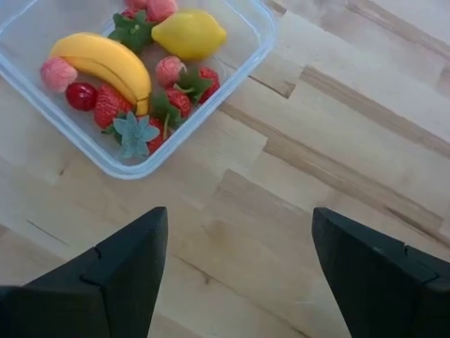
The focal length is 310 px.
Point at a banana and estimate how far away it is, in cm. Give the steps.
Pixel: (104, 60)
Edge pixels: (64, 37), (150, 93)
Apparent size = sqrt((150 - 64)^2 + (93 - 37)^2) = 103 px
Actual size: about 8.3 cm
Depth = focal length * actual size / apparent size = 310 * 8.3 / 103 = 25.0 cm
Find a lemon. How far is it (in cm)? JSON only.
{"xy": [188, 33], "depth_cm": 25.4}
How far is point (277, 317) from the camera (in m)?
0.26
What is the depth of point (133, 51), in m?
0.27
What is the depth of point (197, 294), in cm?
25.5
